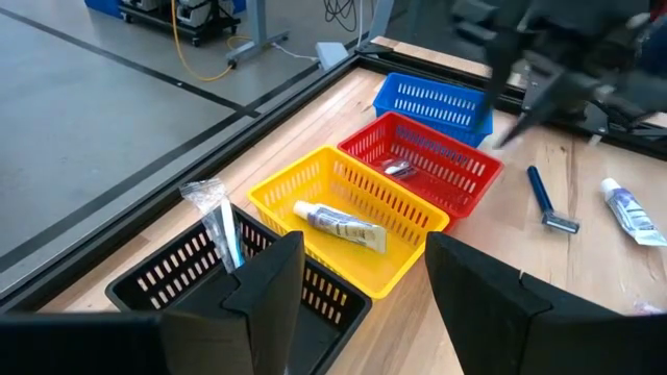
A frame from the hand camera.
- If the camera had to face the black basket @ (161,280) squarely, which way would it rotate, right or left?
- Left
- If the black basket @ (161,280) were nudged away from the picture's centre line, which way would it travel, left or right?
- Left
